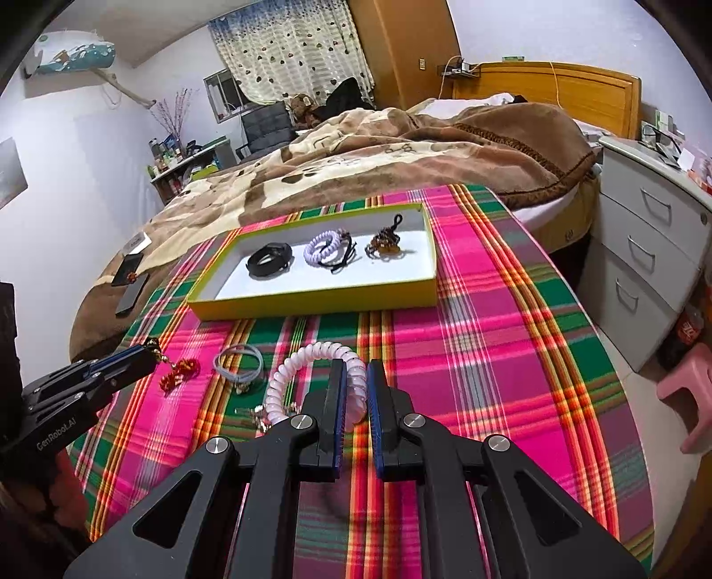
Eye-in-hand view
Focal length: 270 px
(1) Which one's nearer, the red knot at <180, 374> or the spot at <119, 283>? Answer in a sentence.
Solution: Looking at the red knot at <180, 374> and the spot at <119, 283>, the camera sits closer to the red knot at <180, 374>.
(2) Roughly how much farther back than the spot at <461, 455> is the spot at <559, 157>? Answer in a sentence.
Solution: The front-to-back separation from the spot at <461, 455> back to the spot at <559, 157> is 444 mm.
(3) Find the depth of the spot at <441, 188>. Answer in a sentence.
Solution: Looking through the camera, the spot at <441, 188> is about 420 mm away.
